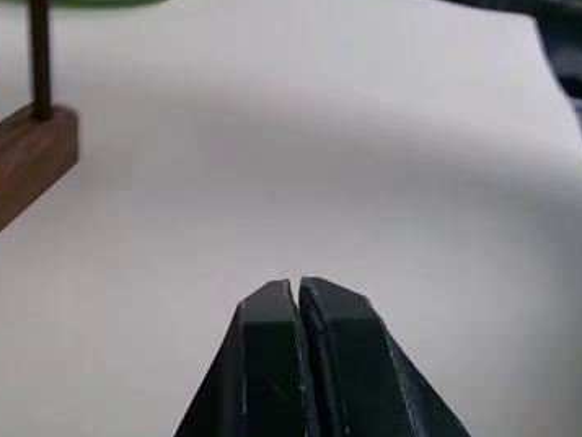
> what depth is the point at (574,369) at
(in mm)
203 mm.
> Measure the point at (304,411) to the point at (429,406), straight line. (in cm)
1.5 cm.
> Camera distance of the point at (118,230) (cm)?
21.6 cm.
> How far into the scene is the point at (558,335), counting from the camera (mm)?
217 mm.
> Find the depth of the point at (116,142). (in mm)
269 mm.
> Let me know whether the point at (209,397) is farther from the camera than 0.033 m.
Yep.
